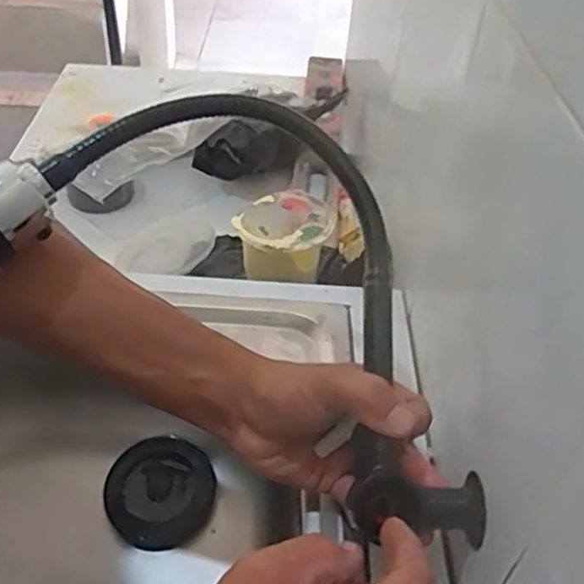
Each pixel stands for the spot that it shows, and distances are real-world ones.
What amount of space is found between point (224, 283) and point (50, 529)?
0.248 metres

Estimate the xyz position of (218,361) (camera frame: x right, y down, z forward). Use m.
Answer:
(-0.045, 0.043, 0.401)

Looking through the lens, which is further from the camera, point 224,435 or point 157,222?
point 157,222

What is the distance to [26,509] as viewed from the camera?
1.761 feet

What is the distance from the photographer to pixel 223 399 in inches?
15.82

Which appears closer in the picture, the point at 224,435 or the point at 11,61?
the point at 224,435

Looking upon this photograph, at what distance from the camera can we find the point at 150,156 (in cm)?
81.8

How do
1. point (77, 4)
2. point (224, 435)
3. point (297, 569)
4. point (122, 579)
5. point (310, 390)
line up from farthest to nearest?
point (77, 4)
point (122, 579)
point (224, 435)
point (310, 390)
point (297, 569)

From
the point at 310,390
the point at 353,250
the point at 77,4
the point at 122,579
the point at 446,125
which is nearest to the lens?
the point at 310,390

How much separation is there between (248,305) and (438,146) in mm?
489

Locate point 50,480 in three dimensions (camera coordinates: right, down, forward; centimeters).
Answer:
(-20.3, 15.8, 54.7)

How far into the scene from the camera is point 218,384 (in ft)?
1.308

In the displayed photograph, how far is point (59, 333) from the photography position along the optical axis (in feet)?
1.300

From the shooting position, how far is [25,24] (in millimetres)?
2060

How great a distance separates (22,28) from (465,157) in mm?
1734

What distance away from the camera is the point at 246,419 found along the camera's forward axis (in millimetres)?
401

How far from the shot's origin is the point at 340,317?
549 mm

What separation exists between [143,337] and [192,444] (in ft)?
0.649

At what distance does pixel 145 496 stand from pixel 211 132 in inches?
19.59

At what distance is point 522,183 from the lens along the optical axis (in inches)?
33.95

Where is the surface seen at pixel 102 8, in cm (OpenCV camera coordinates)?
(-60.1, -89.9, 204.6)

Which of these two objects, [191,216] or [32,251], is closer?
[32,251]

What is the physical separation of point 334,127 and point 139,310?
69.9cm
